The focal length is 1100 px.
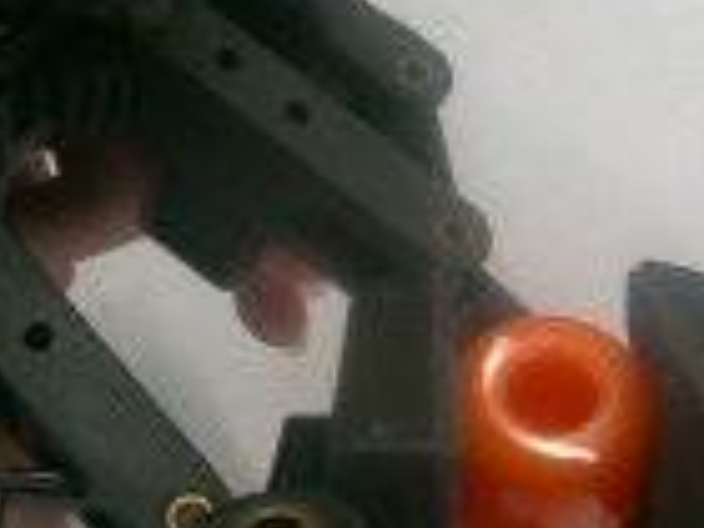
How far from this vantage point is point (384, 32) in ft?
0.447

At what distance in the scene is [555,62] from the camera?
0.343 metres

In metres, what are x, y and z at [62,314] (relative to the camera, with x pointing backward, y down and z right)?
(-0.108, 0.005, -0.028)

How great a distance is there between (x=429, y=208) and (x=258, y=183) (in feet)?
0.070

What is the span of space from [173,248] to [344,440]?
0.091 metres

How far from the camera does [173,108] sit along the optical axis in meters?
0.131

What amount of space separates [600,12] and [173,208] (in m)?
0.251

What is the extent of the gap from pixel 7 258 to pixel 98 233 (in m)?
0.054

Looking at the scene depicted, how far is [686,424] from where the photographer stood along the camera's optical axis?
0.267 ft

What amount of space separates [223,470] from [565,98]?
0.528ft

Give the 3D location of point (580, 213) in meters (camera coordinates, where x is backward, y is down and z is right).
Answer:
(-0.285, -0.013, 0.061)

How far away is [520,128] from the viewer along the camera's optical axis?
31.8 centimetres

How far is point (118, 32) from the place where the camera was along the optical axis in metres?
0.123

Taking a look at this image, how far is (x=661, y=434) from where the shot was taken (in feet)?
0.286

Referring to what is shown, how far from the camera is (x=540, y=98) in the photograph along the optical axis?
32.9 centimetres

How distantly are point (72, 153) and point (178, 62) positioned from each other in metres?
0.036

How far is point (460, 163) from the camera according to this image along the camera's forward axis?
1.013 feet

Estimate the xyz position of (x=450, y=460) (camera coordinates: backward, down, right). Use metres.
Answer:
(-0.072, 0.013, 0.007)
